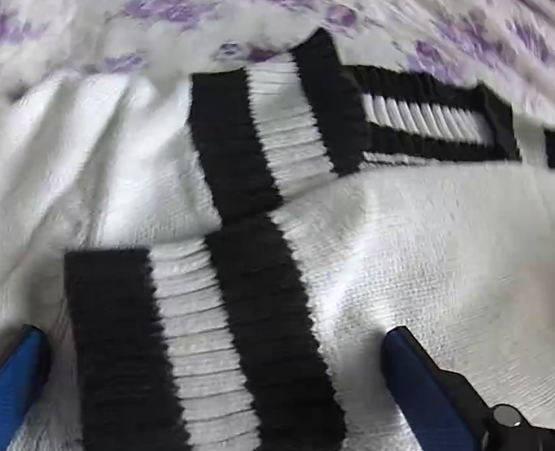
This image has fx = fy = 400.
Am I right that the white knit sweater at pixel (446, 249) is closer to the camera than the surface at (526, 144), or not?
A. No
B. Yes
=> B
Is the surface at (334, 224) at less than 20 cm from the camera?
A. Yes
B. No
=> A
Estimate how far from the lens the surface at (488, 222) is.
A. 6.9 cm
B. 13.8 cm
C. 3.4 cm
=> B
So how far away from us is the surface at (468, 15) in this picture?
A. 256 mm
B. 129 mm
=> A
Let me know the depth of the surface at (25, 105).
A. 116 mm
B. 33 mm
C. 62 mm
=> A
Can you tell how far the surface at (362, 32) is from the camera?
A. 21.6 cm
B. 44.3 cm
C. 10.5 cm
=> A
